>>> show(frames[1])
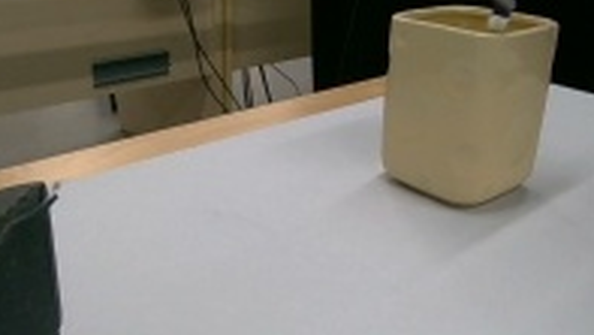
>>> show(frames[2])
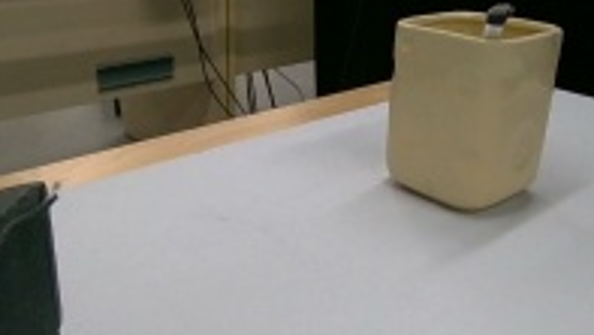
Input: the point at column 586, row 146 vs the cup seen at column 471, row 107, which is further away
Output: The point at column 586, row 146.
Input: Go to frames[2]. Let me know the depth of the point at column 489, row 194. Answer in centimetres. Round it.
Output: 40 centimeters.
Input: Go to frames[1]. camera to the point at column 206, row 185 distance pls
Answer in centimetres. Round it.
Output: 43 centimeters.
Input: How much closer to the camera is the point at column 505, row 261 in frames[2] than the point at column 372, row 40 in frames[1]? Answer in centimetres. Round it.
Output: 119 centimeters.
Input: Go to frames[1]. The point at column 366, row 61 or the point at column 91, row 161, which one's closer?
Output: The point at column 91, row 161.
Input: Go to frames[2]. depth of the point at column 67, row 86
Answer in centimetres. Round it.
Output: 150 centimeters.
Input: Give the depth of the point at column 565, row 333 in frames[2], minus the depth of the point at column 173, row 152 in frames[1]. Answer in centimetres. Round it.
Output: -23 centimeters.
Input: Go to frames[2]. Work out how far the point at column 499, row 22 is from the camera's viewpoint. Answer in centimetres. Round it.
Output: 42 centimeters.
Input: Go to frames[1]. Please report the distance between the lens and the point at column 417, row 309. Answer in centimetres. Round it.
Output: 31 centimeters.
